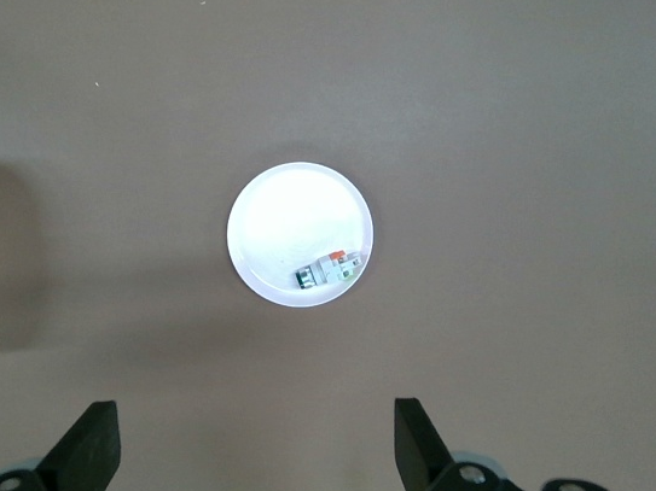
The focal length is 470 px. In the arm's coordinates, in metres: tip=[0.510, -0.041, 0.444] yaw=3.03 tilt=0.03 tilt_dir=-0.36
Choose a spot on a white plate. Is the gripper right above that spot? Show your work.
White plate: at (300, 212)
Where the gripper would land: (286, 247)
Gap right in the picture ≈ 0.018 m
Gap up in the picture ≈ 0.045 m
Picture right, in the arm's axes = (cos(yaw), sin(yaw)) = (cos(3.03), sin(3.03)) = (-0.994, 0.111)
Picture up, in the arm's axes = (-sin(yaw), cos(yaw)) = (-0.111, -0.994)
Move = gap right * picture right + gap up * picture up = 0.018 * (-0.994, 0.111) + 0.045 * (-0.111, -0.994) = (-0.023, -0.043) m
Goal = tip + move = (0.510, -0.041) + (-0.023, -0.043) = (0.487, -0.084) m
Distance to move = sqrt((-0.023)^2 + (-0.043)^2) = 0.049 m
Lined up (within 0.02 m)? 0.049 >= 0.02, so no
